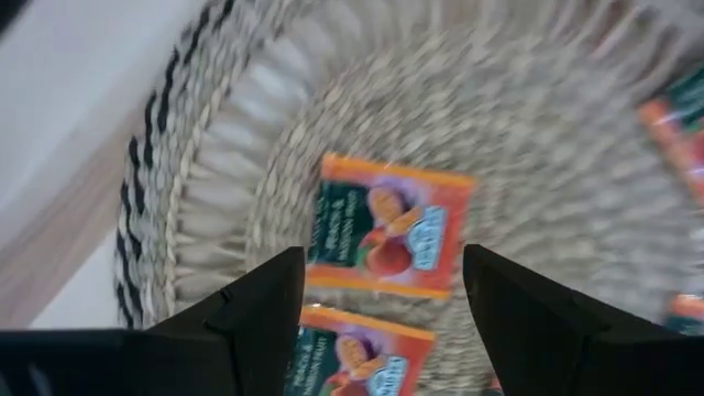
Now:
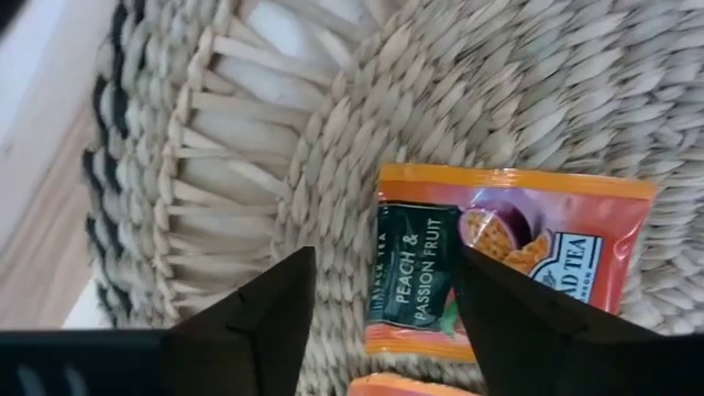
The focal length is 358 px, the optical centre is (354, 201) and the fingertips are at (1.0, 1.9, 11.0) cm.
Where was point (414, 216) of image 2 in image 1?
[341, 191]
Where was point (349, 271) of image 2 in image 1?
[299, 228]
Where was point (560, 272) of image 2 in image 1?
[425, 229]
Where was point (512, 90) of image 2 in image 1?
[396, 124]
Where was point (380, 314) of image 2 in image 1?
[318, 255]
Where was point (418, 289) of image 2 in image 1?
[343, 238]
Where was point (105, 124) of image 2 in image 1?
[150, 123]
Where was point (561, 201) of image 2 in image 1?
[425, 186]
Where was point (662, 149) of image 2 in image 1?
[479, 161]
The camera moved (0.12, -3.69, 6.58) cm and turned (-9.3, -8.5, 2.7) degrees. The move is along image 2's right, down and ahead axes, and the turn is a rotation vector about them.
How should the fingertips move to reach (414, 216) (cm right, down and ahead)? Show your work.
Same point in image 1: (341, 191)
Lens distortion: small
With the camera's turn undone = (341, 191) rotated by (9.3, 8.5, -2.7) degrees = (393, 131)
Shift in y = 131 - 216 = -85 px
Pixels from centre = 131 - 201 = -70 px
Depth = (focal length * move down - pixels from centre * move ahead) / shift = (358 * (-3.69) - (-70) * 6.58) / (-85) = (-1321.02 - (-460.6)) / (-85) = -860.42 / (-85) = 10.1 cm
Right of the camera = (x - centre x) * depth / focal length = (414 - 354) * 10.1 / 358 = 1.7 cm
Down from the camera = (y - centre y) * depth / focal length = (216 - 201) * 10.1 / 358 = 0.4 cm
From the fingertips = (right, down, depth) - fingertips = (1.7, 0.4, 10.1) - (1.0, 1.9, 11.0) = (0.7, -1.5, -0.9) cm
Would the fingertips close on that exact spot? maybe
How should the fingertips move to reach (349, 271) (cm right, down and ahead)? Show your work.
Same point in image 1: (299, 228)
Lens distortion: small
With the camera's turn undone = (299, 228) rotated by (9.3, 8.5, -2.7) degrees = (353, 171)
Shift in y = 171 - 271 = -100 px
Pixels from centre = 171 - 201 = -30 px
Depth = (focal length * move down - pixels from centre * move ahead) / shift = (358 * (-3.69) - (-30) * 6.58) / (-100) = (-1321.02 - (-197.4)) / (-100) = -1123.62 / (-100) = 11.2 cm
Right of the camera = (x - centre x) * depth / focal length = (349 - 354) * 11.2 / 358 = -0.2 cm
Down from the camera = (y - centre y) * depth / focal length = (271 - 201) * 11.2 / 358 = 2.2 cm
From the fingertips = (right, down, depth) - fingertips = (-0.2, 2.2, 11.2) - (1.0, 1.9, 11.0) = (-1.2, 0.3, 0.2) cm
Would the fingertips close on that exact spot? yes
